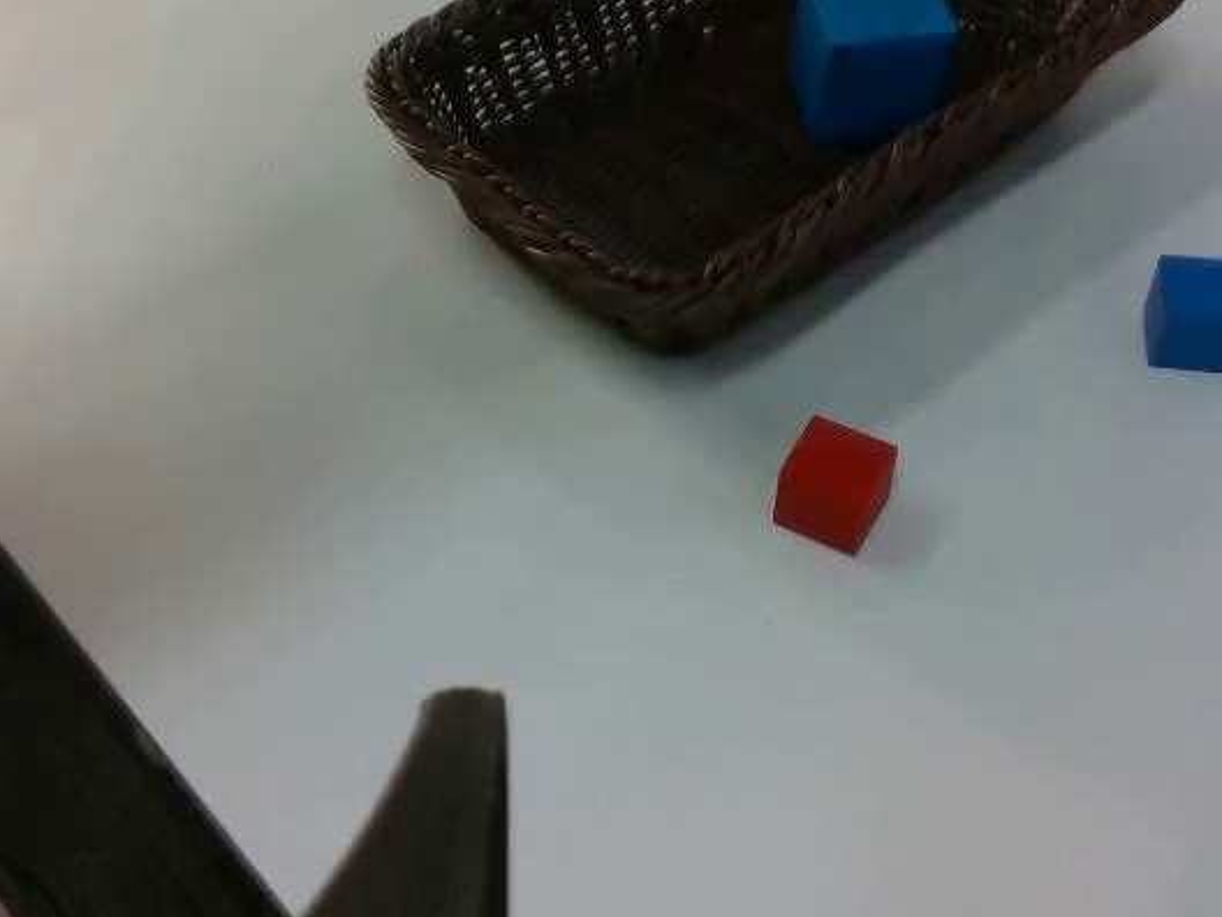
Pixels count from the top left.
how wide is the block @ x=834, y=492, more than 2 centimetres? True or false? True
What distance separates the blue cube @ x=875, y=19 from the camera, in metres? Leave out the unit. 0.550
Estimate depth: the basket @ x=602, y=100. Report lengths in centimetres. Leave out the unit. 61.9
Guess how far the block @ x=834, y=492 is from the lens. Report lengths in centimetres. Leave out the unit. 45.0
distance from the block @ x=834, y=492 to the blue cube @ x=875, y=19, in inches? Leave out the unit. 8.2
